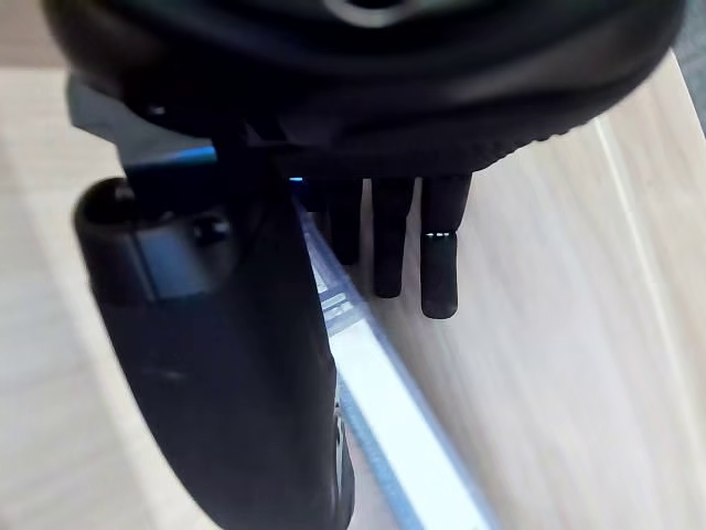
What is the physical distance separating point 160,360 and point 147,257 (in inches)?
0.74

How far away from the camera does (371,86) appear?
45mm

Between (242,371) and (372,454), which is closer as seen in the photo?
(242,371)

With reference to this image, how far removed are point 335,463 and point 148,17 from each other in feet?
0.314

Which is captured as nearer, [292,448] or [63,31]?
[63,31]

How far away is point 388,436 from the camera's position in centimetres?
13.3

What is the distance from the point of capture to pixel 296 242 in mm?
67

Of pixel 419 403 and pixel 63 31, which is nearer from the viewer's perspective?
pixel 63 31

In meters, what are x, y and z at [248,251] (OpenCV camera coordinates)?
(-0.018, -0.003, 0.053)

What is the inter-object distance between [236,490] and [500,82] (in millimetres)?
87

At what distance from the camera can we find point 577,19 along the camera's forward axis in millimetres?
37

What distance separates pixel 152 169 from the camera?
51 mm

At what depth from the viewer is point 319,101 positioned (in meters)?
0.047

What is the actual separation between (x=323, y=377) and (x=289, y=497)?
0.027 m

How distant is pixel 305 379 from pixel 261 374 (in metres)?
0.012

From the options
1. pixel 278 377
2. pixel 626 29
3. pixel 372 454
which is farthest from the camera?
pixel 372 454

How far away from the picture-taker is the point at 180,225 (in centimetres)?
4.8

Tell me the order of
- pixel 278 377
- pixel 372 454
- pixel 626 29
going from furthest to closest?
pixel 372 454, pixel 278 377, pixel 626 29

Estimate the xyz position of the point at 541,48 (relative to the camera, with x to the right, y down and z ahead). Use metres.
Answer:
(0.022, -0.027, 0.040)

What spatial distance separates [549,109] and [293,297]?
0.052 meters

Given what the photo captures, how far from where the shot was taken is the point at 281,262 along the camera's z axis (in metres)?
0.061

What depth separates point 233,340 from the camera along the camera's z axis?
0.055 meters

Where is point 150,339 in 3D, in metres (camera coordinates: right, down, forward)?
(-0.034, 0.011, 0.054)
